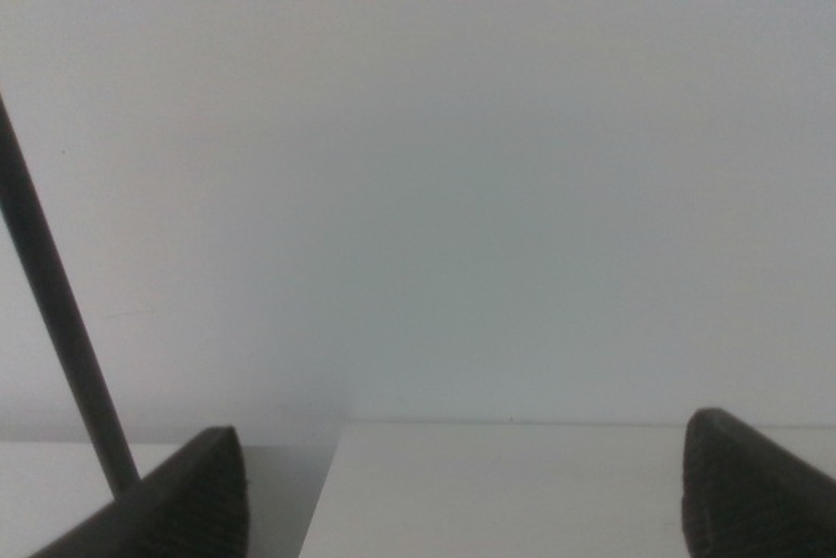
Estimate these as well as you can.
In this image, the thin dark rod at pixel [37, 256] sits on the gripper's left.
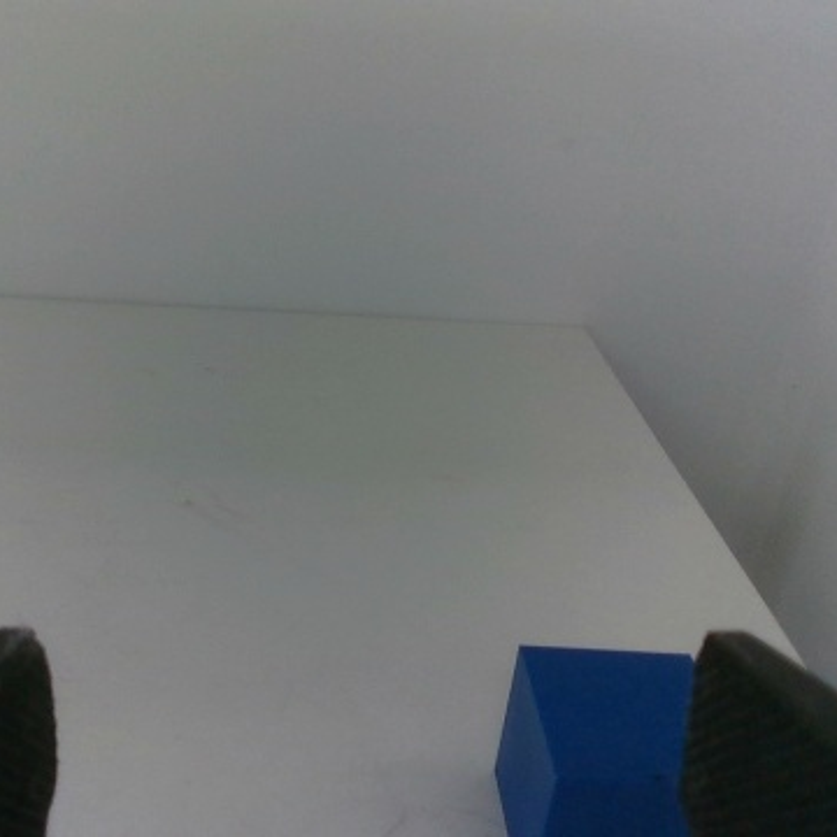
In this image, the blue cube at pixel [594, 742] sits on the gripper's right.
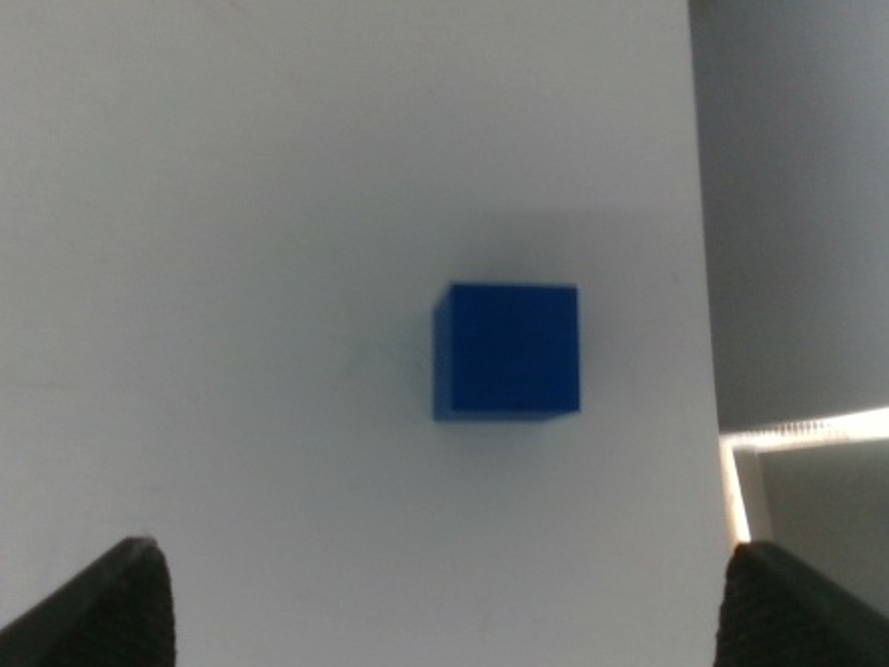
In this image, the blue cube sits on the gripper's right.
